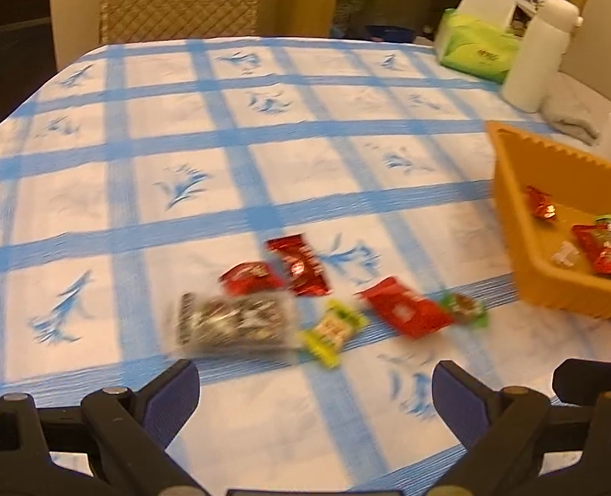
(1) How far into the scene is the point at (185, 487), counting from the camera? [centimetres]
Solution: 6.2 cm.
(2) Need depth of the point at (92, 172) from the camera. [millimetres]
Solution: 388 mm.
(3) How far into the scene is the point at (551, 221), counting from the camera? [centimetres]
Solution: 44.5 cm.
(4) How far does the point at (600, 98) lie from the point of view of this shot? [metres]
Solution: 0.802 m.
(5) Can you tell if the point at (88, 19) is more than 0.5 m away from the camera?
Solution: Yes.
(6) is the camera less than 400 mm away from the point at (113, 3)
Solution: No.
